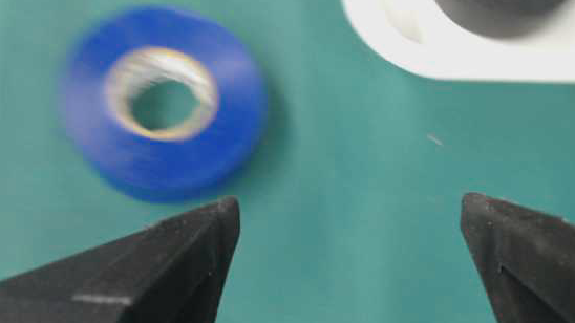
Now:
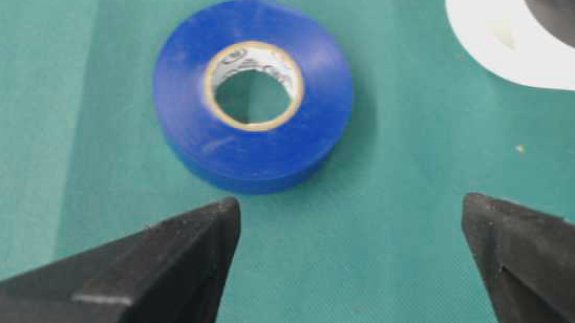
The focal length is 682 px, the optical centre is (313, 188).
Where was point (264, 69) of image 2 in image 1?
[172, 76]
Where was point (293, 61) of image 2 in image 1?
[203, 67]
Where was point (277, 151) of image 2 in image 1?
[192, 158]
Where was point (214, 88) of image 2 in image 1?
[120, 98]
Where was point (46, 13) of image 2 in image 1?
out of view
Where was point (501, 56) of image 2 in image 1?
[406, 49]
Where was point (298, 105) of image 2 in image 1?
[213, 112]
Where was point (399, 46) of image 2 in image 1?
[309, 45]
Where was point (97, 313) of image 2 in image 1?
on the gripper
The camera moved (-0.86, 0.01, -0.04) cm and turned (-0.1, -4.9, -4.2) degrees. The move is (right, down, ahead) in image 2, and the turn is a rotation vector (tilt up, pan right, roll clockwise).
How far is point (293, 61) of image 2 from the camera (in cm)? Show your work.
Match in image 1: (203, 67)
Lens distortion: small
Corrected for the turn = (203, 67) rotated by (0.1, 4.9, 4.2) degrees = (271, 61)
Shift in x = 271 - 293 = -22 px
Pixels from centre = 271 - 313 = -42 px
Depth = (focal length * move right - pixels from centre * move ahead) / shift = (682 * (-0.86) - (-42) * (-0.04)) / (-22) = (-586.52 - 1.68) / (-22) = -588.2 / (-22) = 26.7 cm
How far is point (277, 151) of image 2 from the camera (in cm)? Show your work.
Match in image 1: (192, 158)
Lens distortion: small
Corrected for the turn = (192, 158) rotated by (0.1, 4.9, 4.2) degrees = (254, 151)
Shift in x = 254 - 277 = -23 px
Pixels from centre = 254 - 313 = -59 px
Depth = (focal length * move right - pixels from centre * move ahead) / shift = (682 * (-0.86) - (-59) * (-0.04)) / (-23) = (-586.52 - 2.36) / (-23) = -588.88 / (-23) = 25.6 cm
